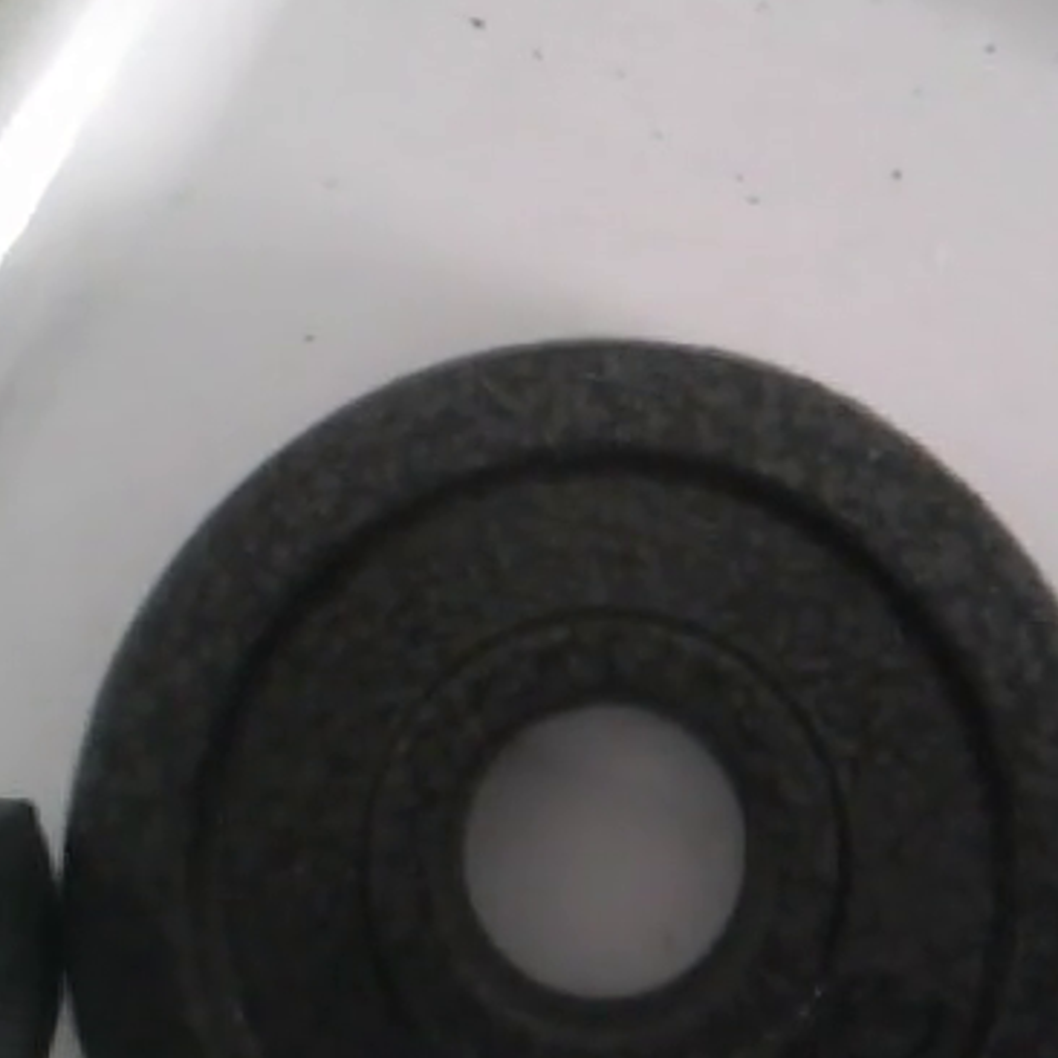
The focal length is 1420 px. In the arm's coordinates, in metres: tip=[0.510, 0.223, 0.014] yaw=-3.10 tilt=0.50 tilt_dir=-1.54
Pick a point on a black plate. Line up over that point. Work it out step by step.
Black plate: pixel (622, 1042)
Going straight down, the gripper lands at: (662, 880)
Gap right in the picture ~ -0.002 m
Gap up in the picture ~ -0.011 m
Picture right, in the arm's axes = (cos(yaw), sin(yaw)) = (cos(-3.10), sin(-3.10)) = (-0.999, -0.042)
Picture up, in the arm's axes = (-sin(yaw), cos(yaw)) = (0.042, -0.999)
Move = gap right * picture right + gap up * picture up = -0.002 * (-0.999, -0.042) + (-0.011) * (0.042, -0.999) = (0.002, 0.011) m
Goal = tip + move = (0.510, 0.223) + (0.002, 0.011) = (0.512, 0.234) m
Length of the move = sqrt(0.002**2 + 0.011**2) = 0.011 m
Lined up to begin with (within 0.02 m)? 0.011 < 0.02, so yes
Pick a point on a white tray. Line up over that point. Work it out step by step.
White tray: pixel (622, 143)
Going straight down, the gripper lands at: (662, 880)
Gap right in the picture ~ -0.005 m
Gap up in the picture ~ 0.073 m
Picture right, in the arm's axes = (cos(yaw), sin(yaw)) = (cos(-3.10), sin(-3.10)) = (-0.999, -0.042)
Picture up, in the arm's axes = (-sin(yaw), cos(yaw)) = (0.042, -0.999)
Move = gap right * picture right + gap up * picture up = -0.005 * (-0.999, -0.042) + 0.073 * (0.042, -0.999) = (0.008, -0.073) m
Goal = tip + move = (0.510, 0.223) + (0.008, -0.073) = (0.518, 0.150) m
Length of the move = sqrt(0.008**2 + (-0.073)**2) = 0.073 m
Lined up to begin with (within 0.02 m)? 0.073 >= 0.02, so no
